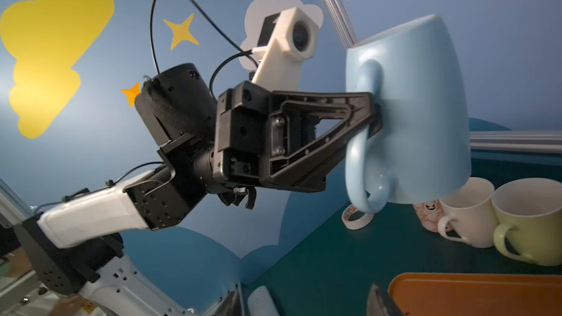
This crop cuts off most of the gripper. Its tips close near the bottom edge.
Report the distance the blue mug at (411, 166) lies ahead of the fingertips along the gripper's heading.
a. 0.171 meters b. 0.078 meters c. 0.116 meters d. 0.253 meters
b
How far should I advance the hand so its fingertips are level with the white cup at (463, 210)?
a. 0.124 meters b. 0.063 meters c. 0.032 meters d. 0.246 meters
d
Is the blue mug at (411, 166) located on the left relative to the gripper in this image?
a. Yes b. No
b
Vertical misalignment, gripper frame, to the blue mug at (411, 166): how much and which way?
0.018 meters up
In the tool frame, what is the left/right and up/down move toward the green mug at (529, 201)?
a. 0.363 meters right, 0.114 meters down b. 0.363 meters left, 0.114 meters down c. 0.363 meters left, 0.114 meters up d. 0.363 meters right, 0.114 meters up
a
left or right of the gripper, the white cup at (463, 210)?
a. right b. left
a
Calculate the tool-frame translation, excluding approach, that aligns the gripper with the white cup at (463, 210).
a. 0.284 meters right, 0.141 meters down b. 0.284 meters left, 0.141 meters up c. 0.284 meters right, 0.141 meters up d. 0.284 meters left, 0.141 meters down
a
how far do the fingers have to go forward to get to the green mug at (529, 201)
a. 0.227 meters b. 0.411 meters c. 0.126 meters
a
